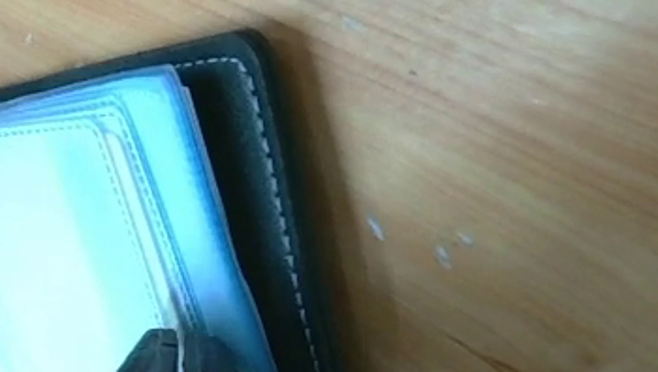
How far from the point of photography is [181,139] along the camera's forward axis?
4.89 inches

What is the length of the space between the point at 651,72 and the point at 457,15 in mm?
22

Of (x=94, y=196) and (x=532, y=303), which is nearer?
(x=532, y=303)

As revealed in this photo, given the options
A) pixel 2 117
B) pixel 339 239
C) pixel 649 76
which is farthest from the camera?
pixel 2 117

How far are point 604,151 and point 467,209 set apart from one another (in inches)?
0.77

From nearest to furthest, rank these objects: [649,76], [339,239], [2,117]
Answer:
[649,76], [339,239], [2,117]

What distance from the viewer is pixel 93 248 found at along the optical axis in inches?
5.87

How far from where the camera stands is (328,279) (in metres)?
0.13

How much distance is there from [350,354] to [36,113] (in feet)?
0.23

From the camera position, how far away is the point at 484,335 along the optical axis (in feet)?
0.38

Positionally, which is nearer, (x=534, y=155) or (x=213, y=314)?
(x=534, y=155)

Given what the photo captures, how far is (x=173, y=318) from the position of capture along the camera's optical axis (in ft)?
0.47

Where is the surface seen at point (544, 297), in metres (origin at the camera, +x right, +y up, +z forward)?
(0.027, -0.015, 0.109)

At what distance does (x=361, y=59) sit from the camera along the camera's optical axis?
0.362 ft

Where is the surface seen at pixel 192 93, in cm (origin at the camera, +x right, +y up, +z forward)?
(-2.1, 1.4, 12.2)

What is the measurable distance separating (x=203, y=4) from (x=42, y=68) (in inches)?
1.89

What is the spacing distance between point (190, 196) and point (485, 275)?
0.153ft

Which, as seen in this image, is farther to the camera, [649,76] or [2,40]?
[2,40]

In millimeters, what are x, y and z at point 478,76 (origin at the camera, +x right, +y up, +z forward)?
(17, 13, 102)

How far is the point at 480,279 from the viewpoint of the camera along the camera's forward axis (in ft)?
0.37

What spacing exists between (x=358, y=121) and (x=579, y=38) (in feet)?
0.10

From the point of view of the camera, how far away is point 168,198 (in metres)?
0.13

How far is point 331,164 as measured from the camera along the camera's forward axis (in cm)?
12.0
